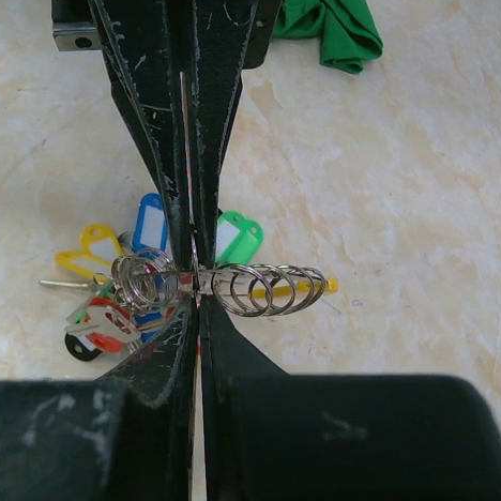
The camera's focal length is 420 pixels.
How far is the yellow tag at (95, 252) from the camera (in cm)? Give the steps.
Real size ≈ 3.4 cm
Edges: (75, 272), (115, 235)
Size in pixels = sqrt((115 - 75)^2 + (272 - 235)^2) = 54 px
Depth = focal length * real size / size in pixels = 420 * 3.4 / 54 = 26.4 cm
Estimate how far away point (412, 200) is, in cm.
39.6
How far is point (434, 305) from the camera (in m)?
0.364
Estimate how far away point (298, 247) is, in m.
0.327
